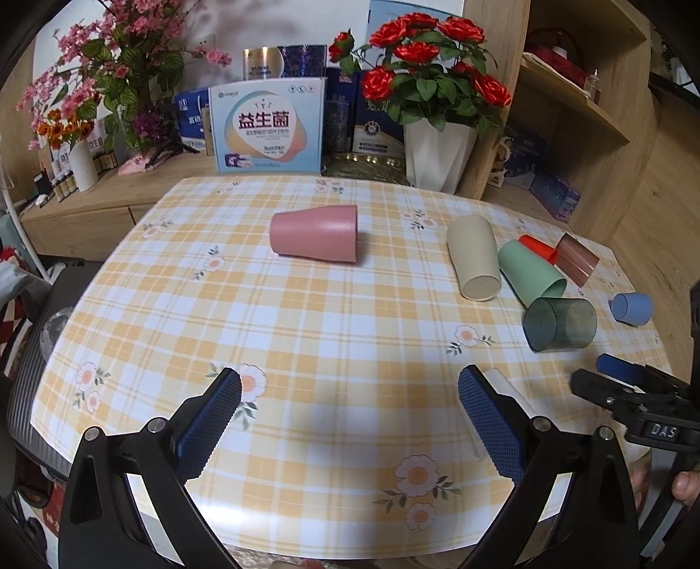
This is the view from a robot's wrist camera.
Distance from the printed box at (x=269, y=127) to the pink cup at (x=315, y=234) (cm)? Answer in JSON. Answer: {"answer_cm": 39.5}
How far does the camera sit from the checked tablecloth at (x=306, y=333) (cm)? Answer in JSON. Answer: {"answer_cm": 26.9}
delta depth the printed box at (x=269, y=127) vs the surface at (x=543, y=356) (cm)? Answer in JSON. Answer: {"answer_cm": 24.3}
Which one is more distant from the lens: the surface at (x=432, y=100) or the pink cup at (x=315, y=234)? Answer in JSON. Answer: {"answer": "surface at (x=432, y=100)"}
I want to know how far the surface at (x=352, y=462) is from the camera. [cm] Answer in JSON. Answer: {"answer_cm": 18.6}
